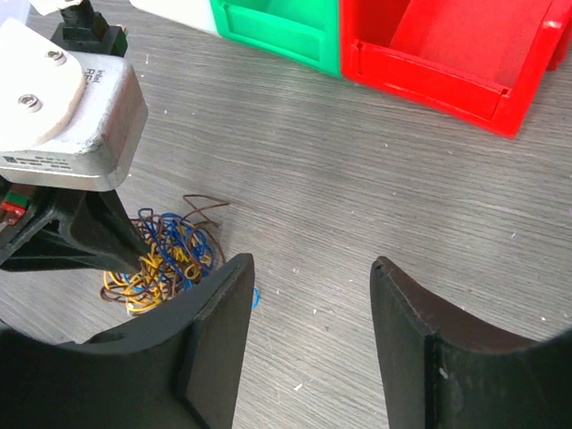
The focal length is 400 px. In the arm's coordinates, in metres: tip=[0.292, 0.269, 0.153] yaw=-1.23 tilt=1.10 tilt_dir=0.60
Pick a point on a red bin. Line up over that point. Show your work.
Red bin: at (452, 47)
Where the gripper would land: (404, 273)
Offset right in the image ≈ 0.041 m
Offset up in the image ≈ 0.151 m
Image right, in the arm's axes = (cos(yaw), sin(yaw)) = (cos(-1.23), sin(-1.23)) = (0.334, -0.942)
Image up, in the arm's axes = (-sin(yaw), cos(yaw)) = (0.942, 0.334)
Move = offset right · image right + offset up · image up = 0.041 · (0.334, -0.942) + 0.151 · (0.942, 0.334) = (0.156, 0.012) m
Target = tip + move = (0.292, 0.269) + (0.156, 0.012) = (0.448, 0.281) m
Distance to move = √(0.156² + 0.012²) = 0.156 m
Already lined up (within 0.02 m)? 0.156 ≥ 0.02, so no
